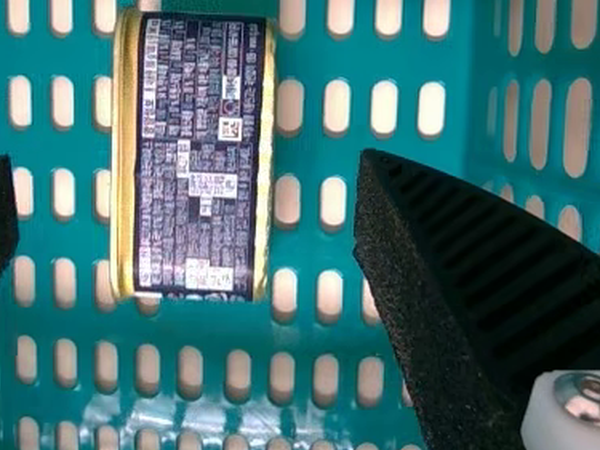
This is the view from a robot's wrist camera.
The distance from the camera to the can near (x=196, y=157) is 20 cm.
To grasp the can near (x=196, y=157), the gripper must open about 5 cm.
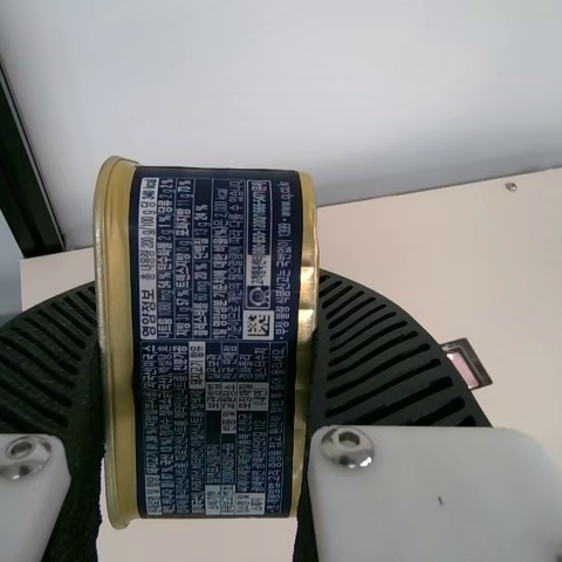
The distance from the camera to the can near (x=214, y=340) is 10 cm.
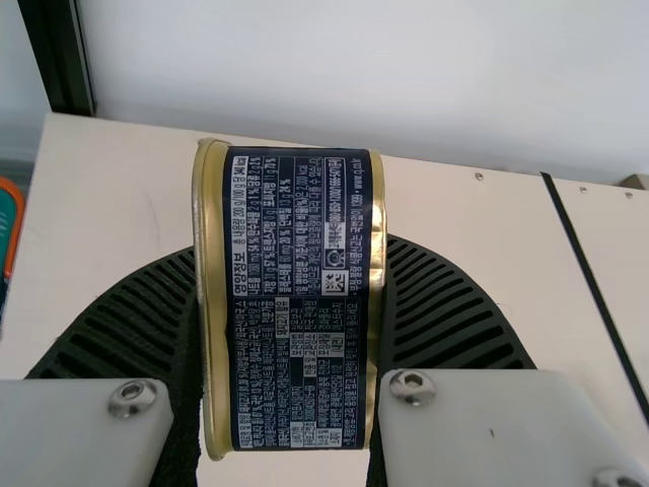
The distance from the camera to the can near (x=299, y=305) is 10 cm.
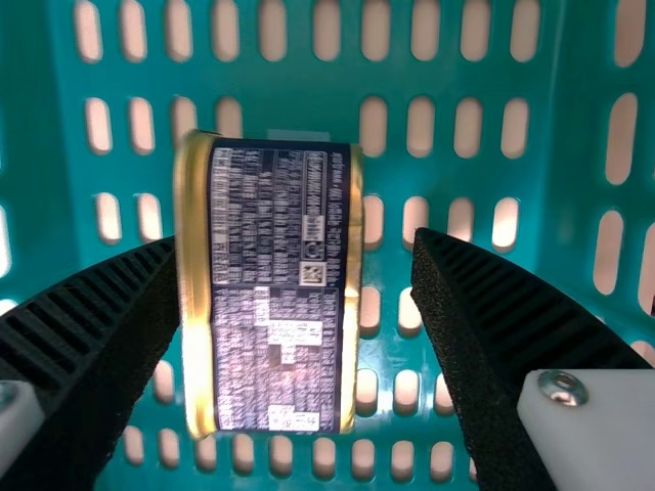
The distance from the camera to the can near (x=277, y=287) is 11 cm.
